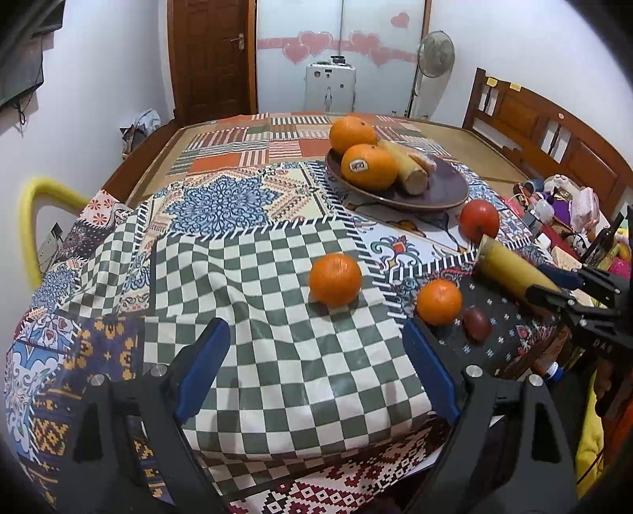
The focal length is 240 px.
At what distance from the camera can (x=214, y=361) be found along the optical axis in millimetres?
88

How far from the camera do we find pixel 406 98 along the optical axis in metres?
1.859

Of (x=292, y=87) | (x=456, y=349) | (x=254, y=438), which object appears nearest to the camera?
(x=254, y=438)

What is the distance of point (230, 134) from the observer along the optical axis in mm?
919

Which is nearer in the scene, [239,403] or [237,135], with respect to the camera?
[239,403]

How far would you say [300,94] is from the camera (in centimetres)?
175.8

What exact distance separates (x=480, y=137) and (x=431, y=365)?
1.843 meters

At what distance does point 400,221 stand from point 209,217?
20.8 cm

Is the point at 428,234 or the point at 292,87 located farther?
the point at 292,87

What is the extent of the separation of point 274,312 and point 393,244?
0.127 metres

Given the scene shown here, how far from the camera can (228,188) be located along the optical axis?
0.951 ft

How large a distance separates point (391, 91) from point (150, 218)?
230.5 cm

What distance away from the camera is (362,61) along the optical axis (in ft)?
5.184

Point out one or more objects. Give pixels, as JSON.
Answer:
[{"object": "wooden bench", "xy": [546, 135]}]

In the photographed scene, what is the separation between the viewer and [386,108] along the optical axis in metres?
1.933

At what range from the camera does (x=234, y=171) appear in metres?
0.323

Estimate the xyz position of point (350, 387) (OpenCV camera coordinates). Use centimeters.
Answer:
(2.0, 8.0, 13.0)

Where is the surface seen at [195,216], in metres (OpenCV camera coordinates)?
(-0.137, -0.043, 0.248)
